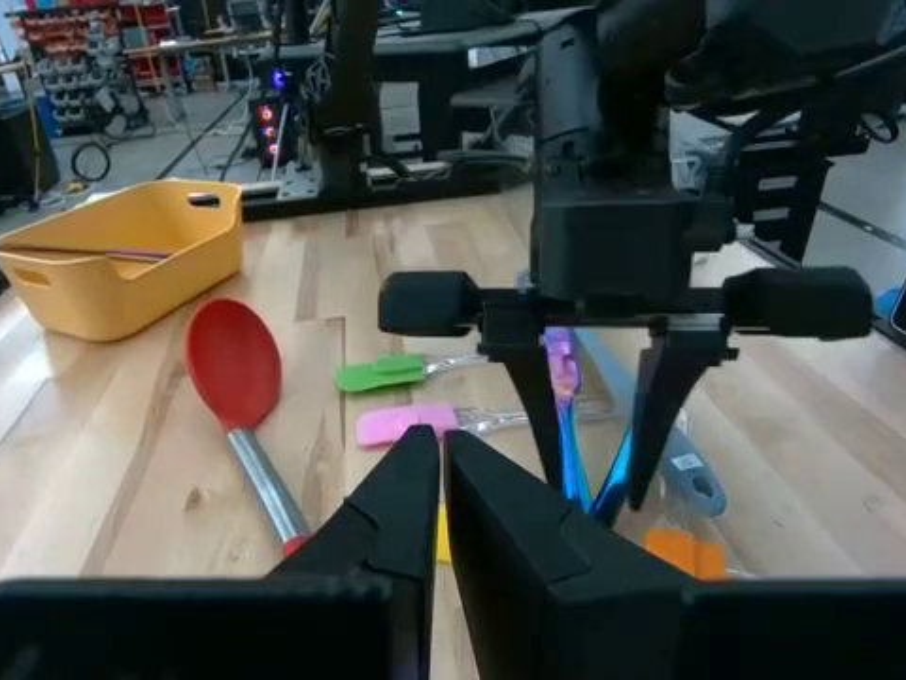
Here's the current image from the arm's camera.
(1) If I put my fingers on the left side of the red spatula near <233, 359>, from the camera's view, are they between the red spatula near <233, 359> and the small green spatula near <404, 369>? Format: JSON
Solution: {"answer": "no"}
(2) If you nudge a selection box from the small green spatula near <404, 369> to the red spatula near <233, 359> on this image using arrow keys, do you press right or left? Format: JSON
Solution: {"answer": "left"}
